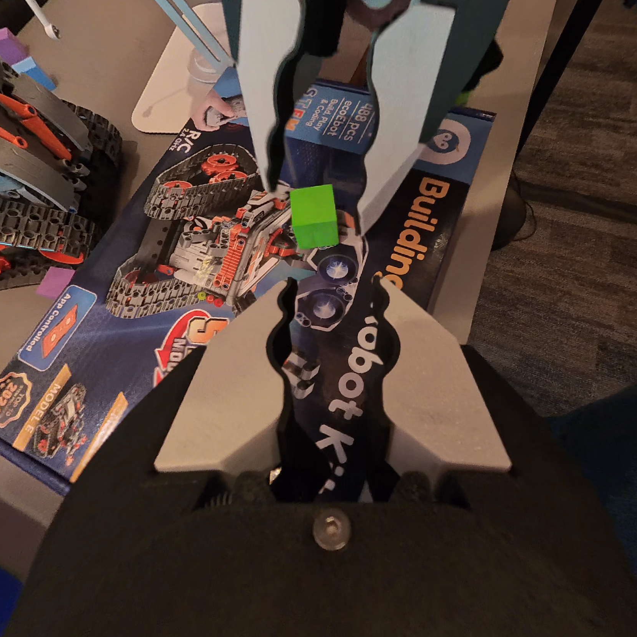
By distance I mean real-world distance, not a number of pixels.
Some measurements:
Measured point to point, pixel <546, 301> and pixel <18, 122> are 62 inches apart.
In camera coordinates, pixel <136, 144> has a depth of 13 inches.
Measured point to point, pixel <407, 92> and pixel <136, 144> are 13 inches apart.
